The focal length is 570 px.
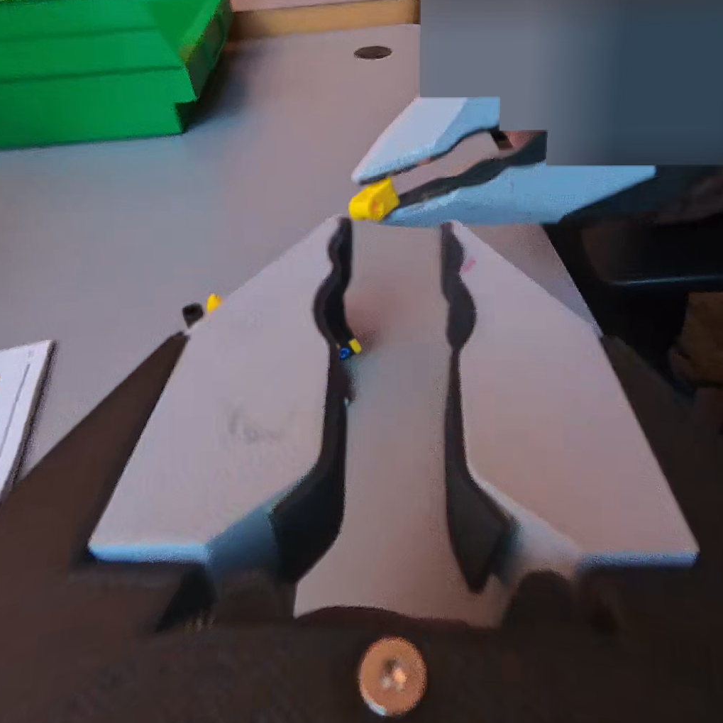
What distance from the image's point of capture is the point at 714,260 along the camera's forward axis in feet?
1.105

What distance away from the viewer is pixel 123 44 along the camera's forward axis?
1.143 feet

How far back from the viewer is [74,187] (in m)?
0.367

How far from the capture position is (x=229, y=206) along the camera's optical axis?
338 mm

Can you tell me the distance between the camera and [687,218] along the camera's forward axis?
359mm

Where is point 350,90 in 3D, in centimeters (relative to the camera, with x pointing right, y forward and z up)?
(-0.8, 43.9, 22.4)

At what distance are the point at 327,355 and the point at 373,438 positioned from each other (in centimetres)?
13.3

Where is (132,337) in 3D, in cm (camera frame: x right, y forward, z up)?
(-10.3, 27.0, 1.5)

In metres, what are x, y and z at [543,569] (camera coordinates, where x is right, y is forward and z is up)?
(0.021, 0.069, -0.023)

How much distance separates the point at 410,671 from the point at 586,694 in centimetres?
1.5

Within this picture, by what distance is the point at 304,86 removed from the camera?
452 mm

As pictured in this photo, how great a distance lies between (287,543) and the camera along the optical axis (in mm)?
75

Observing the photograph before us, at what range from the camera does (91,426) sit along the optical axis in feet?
0.272

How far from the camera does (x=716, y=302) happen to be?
3.879ft
